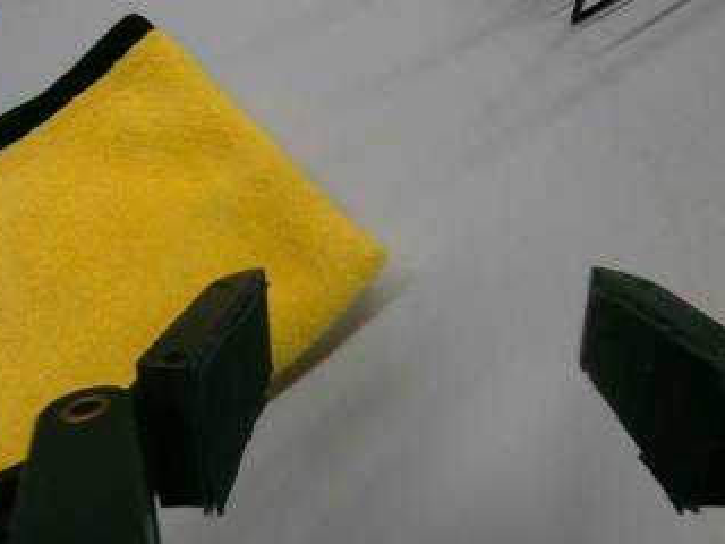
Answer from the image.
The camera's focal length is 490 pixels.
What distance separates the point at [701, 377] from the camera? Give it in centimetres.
Around 6.8 cm.
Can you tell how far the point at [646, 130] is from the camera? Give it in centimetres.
22.6 cm.
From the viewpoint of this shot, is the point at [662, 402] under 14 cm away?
yes
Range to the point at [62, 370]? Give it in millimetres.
Maybe 143 mm.
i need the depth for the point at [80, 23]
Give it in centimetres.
Somewhere near 26.4 cm.
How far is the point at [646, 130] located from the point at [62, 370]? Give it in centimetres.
I'd say 25.4 cm.
